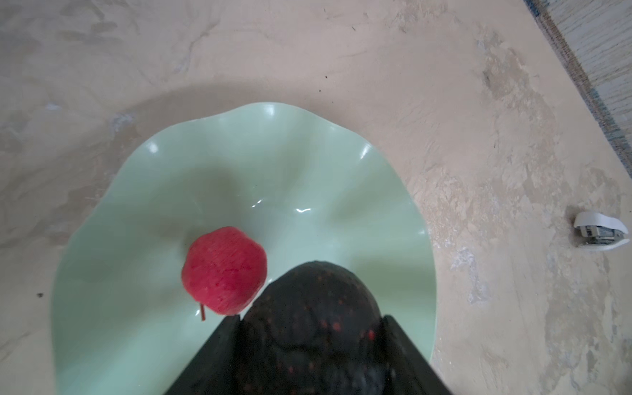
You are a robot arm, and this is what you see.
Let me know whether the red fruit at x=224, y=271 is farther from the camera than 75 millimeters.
yes

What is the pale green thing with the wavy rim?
It looks like a shallow bowl or plate.

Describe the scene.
A pale green, wavy-edged dish sits on a worn beige surface with a small red fruit in it. A dark, rounded object is at the bottom edge between the gripper's fingers. A small white and grey item lies off to the right.

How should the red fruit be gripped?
Gently, around its sides.

